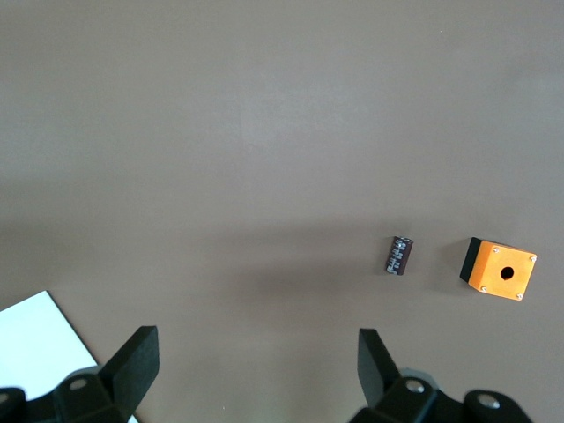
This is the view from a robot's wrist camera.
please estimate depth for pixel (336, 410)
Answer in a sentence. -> Looking through the camera, pixel (336, 410) is about 64.2 cm away.
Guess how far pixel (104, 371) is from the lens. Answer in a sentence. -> Pixel (104, 371) lies at roughly 11.4 cm from the camera.
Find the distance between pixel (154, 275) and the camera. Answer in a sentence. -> Along the camera's viewing axis, pixel (154, 275) is 61.2 cm out.
